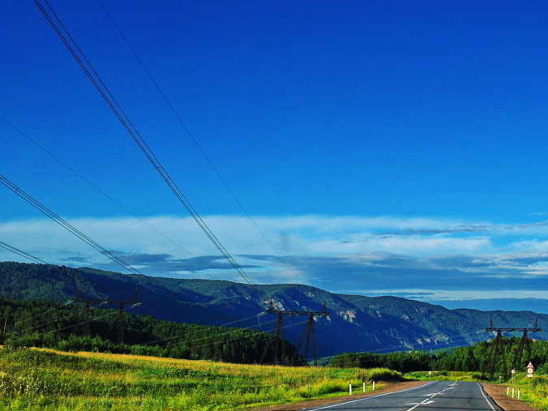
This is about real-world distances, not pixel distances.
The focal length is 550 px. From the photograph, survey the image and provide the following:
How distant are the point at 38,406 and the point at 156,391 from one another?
1750 centimetres

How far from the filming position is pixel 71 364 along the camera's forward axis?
49.4m

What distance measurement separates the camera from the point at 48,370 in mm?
40307

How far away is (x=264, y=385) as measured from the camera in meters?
44.0

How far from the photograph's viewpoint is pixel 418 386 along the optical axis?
6035 cm

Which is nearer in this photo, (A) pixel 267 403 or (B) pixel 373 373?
(A) pixel 267 403

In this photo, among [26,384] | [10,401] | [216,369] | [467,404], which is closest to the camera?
[10,401]

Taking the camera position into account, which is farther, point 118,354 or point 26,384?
point 118,354

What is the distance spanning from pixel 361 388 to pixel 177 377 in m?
16.7

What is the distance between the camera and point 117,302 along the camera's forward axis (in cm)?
7694

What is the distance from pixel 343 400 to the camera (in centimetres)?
3208

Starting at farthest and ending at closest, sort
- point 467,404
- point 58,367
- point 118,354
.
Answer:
point 118,354, point 58,367, point 467,404

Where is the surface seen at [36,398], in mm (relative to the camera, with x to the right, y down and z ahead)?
(-9098, 7566, 22646)

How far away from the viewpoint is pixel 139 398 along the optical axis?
29105mm

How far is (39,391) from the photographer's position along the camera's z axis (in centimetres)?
2769

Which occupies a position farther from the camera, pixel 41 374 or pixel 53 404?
pixel 41 374

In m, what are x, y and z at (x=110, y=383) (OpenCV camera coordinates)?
(-10.23, 11.44, 36.44)

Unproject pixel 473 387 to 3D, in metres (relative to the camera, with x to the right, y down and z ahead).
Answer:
(25.45, 23.21, 66.31)

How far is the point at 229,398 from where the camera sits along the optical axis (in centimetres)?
2895

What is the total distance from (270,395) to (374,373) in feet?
138

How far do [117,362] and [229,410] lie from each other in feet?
124

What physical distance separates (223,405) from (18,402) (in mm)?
8534

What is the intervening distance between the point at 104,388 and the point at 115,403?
393 inches
